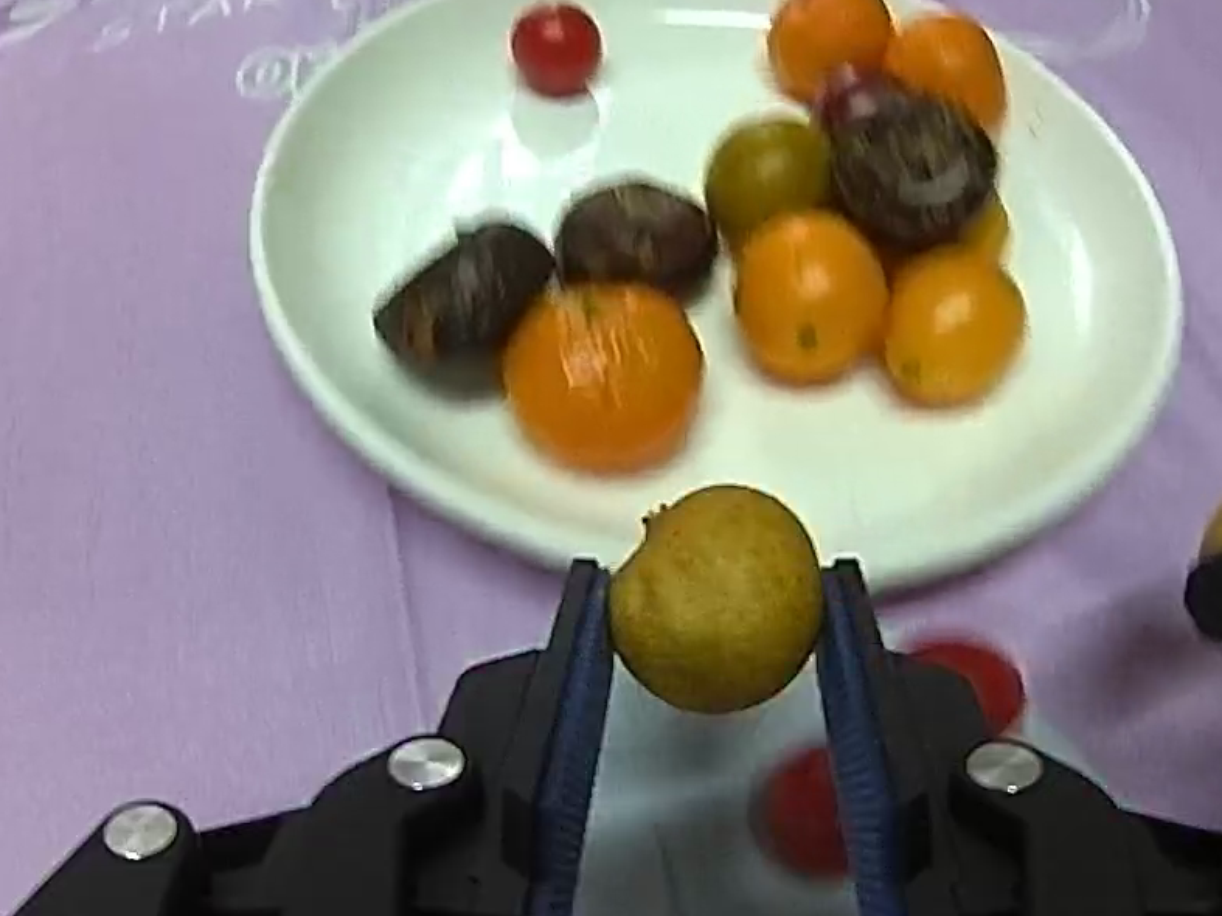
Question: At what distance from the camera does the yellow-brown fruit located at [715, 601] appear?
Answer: 107 millimeters

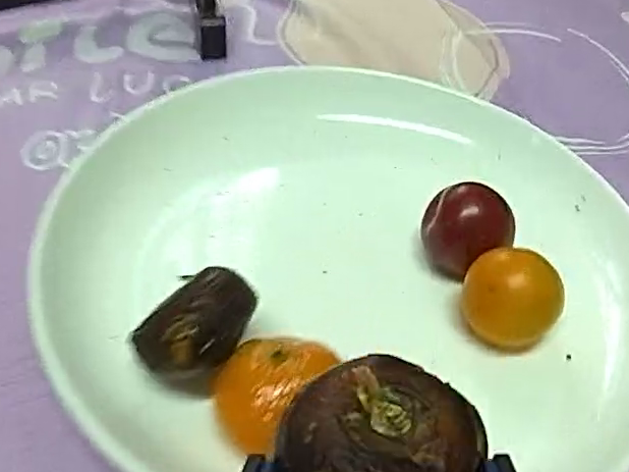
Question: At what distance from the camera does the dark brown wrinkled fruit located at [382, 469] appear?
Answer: 107 millimeters

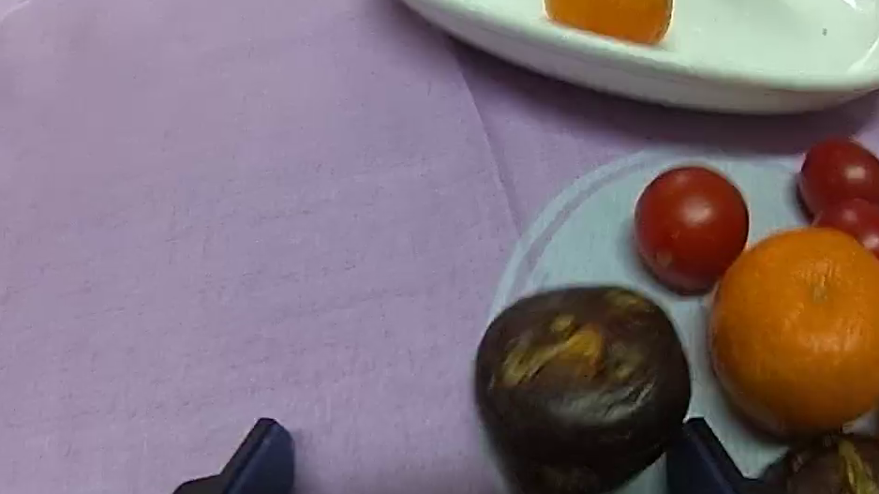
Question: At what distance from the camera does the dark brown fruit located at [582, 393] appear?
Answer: 102 millimeters

